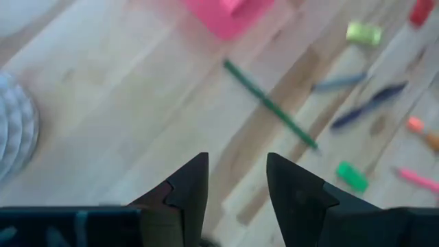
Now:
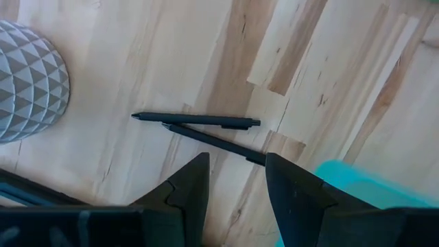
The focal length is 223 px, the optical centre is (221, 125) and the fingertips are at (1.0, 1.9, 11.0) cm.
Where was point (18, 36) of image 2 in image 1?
[3, 84]
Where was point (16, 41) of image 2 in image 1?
[1, 88]
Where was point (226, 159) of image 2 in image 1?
out of view
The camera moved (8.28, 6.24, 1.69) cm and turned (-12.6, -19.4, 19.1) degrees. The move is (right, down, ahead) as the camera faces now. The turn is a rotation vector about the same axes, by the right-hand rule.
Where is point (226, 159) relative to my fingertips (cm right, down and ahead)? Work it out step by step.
Same point in image 1: out of view, so can't triangulate
Depth by eye ≈ 26.0 cm
Right of the camera = (x - centre x) * depth / focal length = (226 - 221) * 26.0 / 223 = 0.6 cm
Down from the camera = (y - centre y) * depth / focal length = (159 - 125) * 26.0 / 223 = 4.0 cm
From the fingertips = (right, down, depth) - fingertips = (0.6, 4.0, 26.0) - (1.0, 1.9, 11.0) = (-0.4, 2.1, 15.0) cm
Between the fingers? no
